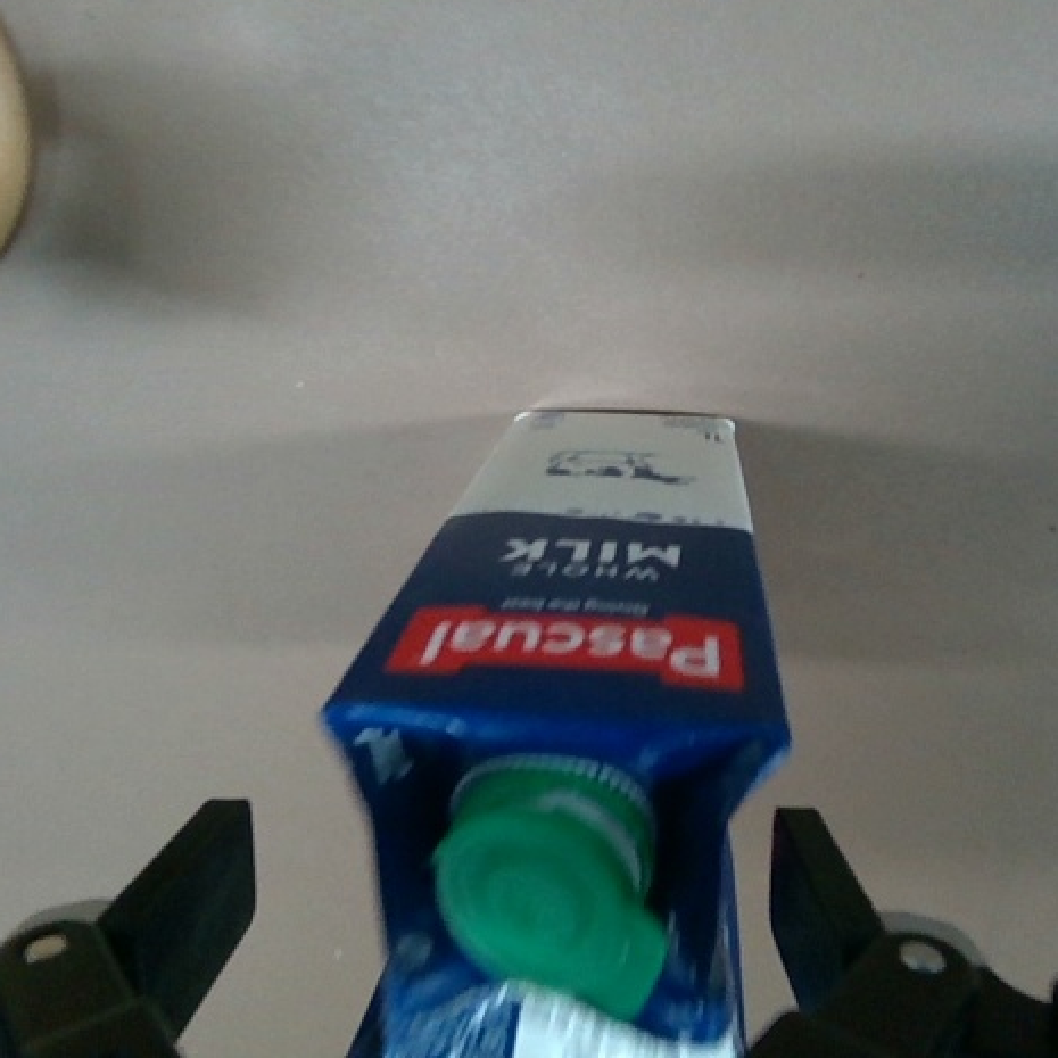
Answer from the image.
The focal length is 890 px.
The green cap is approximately 2.8 centimetres in width.
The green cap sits 12.0 centimetres from the camera.
